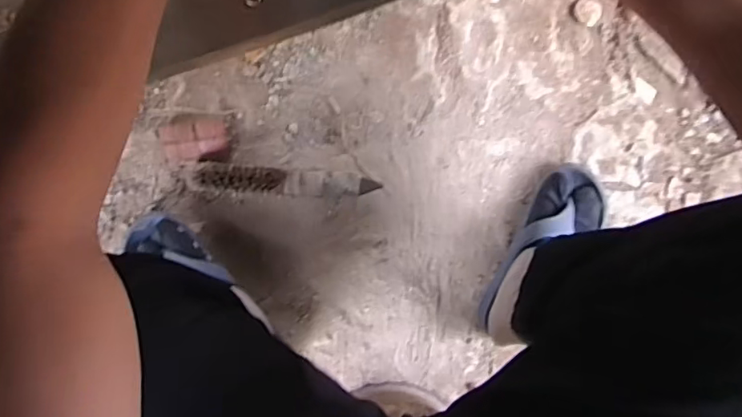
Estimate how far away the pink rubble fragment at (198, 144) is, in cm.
66.4
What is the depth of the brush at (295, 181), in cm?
67.3
